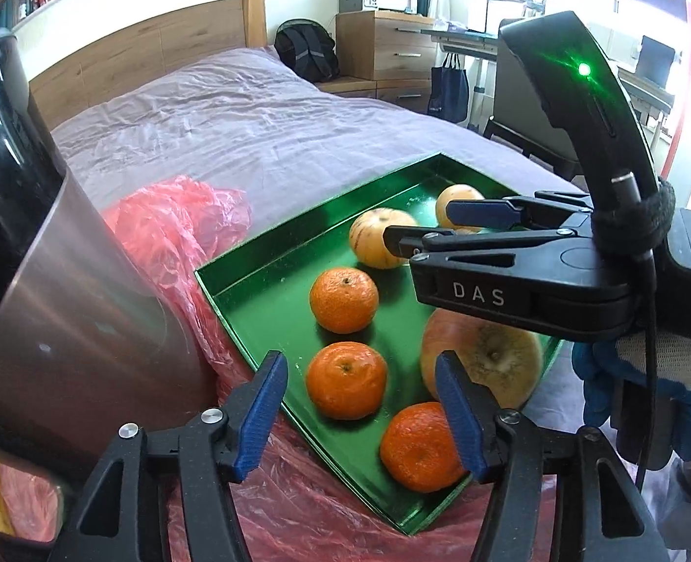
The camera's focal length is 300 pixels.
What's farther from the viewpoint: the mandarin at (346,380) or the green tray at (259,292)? Probably the green tray.
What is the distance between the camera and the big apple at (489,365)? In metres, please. 0.129 metres.
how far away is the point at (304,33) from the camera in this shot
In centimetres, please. The point at (304,33) sits about 118.3 centimetres away.
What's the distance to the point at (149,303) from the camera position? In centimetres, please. 12.9 centimetres.
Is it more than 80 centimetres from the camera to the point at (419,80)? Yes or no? Yes.
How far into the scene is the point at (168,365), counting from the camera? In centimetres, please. It's about 13.0 centimetres away.
